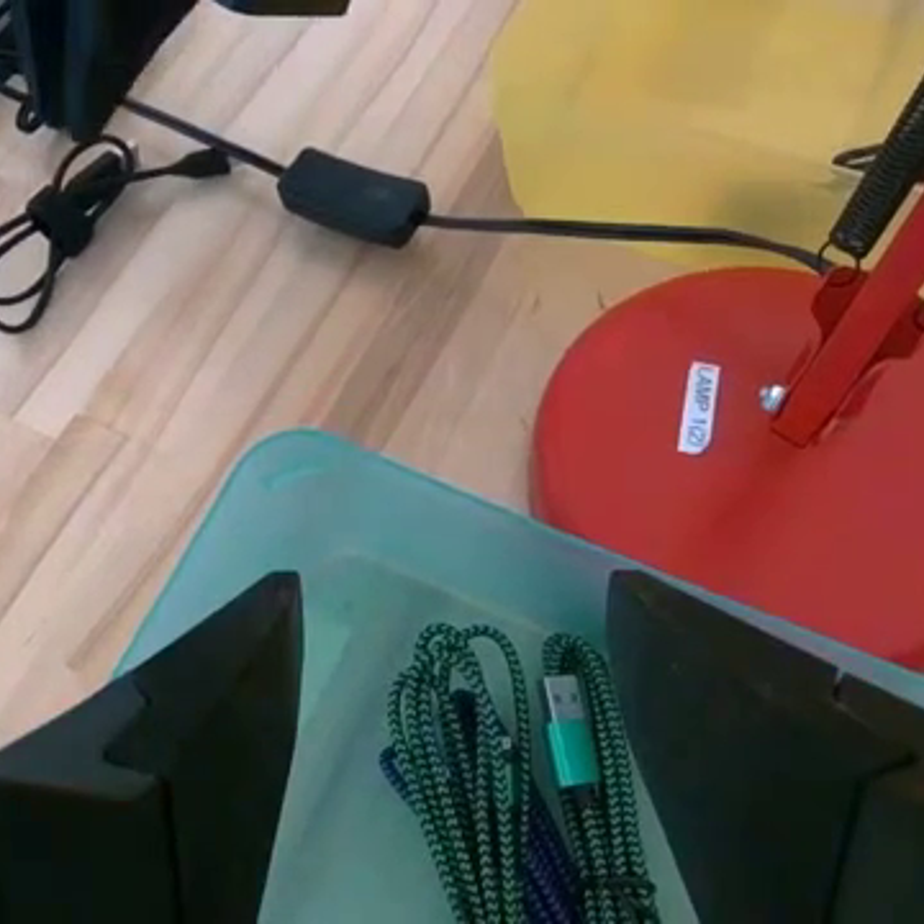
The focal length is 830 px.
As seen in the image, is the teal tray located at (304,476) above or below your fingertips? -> Above
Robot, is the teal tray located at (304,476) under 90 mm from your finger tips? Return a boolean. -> False
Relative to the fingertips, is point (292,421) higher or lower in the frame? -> Higher
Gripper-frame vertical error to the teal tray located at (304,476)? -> Down by 29 mm
